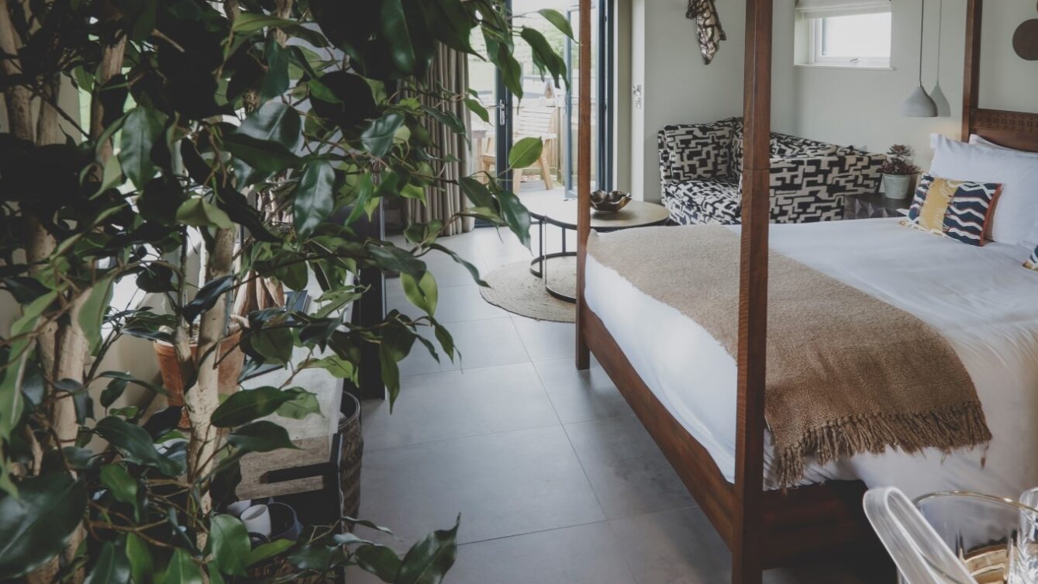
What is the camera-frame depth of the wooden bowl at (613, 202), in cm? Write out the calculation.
Opposite edges: (590, 197), (632, 198)
Real size across the view ≈ 26.3 cm
Apparent size = √((632 − 590)² + (198 − 197)²) = 42 px
Focal length ≈ 900 px
Depth = focal length × real size / apparent size = 900 × 26.3 / 42 = 563.6 cm
